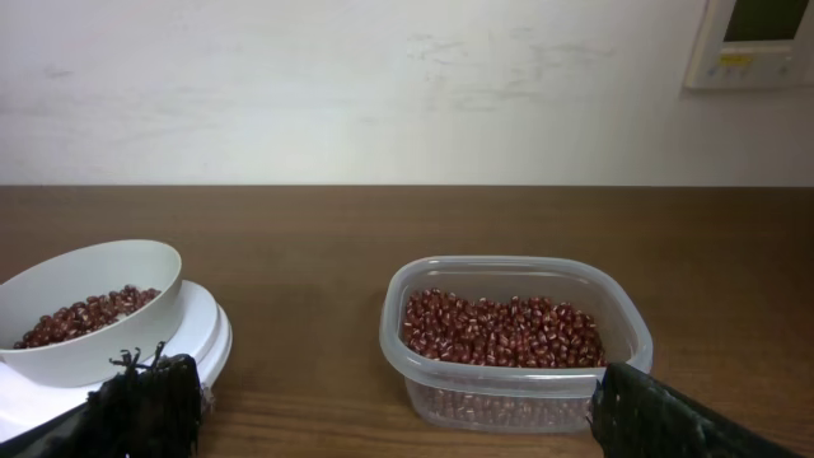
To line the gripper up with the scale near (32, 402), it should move 23 centimetres to the left and 13 centimetres down.
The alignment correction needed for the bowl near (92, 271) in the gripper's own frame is 25 centimetres to the left and 9 centimetres down.
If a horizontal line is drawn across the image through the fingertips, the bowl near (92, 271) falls above it.
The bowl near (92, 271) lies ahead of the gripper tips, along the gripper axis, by 21 centimetres.
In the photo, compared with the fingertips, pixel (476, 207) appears higher.
